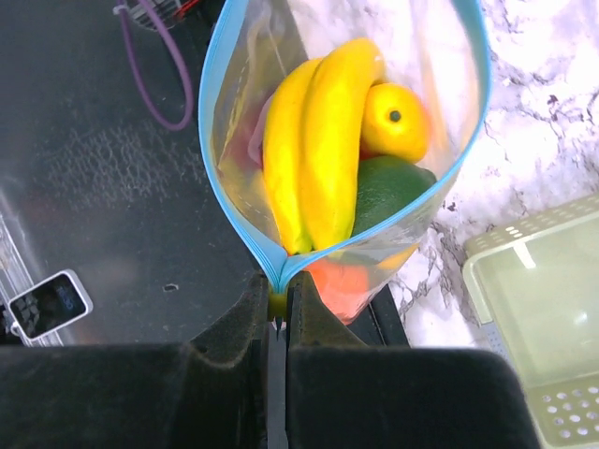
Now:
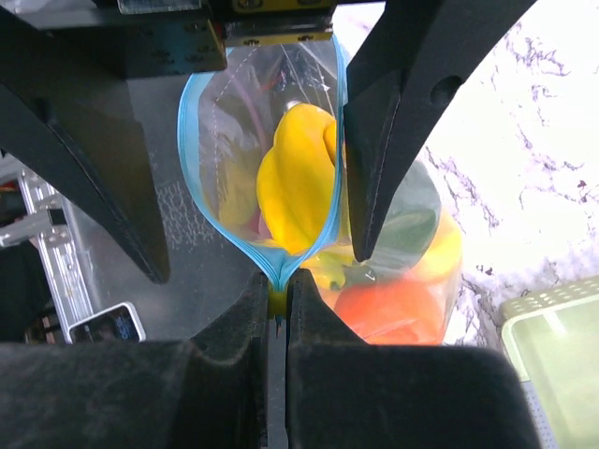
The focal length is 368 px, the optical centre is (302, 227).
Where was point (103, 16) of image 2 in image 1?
moved
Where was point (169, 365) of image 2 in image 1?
on the gripper
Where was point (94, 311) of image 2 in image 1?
[34, 282]
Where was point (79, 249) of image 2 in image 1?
[6, 216]
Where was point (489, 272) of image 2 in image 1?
[451, 208]
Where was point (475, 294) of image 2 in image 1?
[438, 232]
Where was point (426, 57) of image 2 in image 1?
moved
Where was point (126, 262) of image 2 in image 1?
[60, 226]
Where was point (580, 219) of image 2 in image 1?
[550, 140]
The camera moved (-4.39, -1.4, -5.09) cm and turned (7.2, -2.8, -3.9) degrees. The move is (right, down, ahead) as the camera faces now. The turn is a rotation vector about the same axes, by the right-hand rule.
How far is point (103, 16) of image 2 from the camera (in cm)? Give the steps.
Match in image 1: it moved, so can't triangulate
Estimated depth ~ 9.1 cm
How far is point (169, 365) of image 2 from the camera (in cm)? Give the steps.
Match in image 1: it moves with the camera, so can't triangulate
Estimated depth ~ 3.5 cm
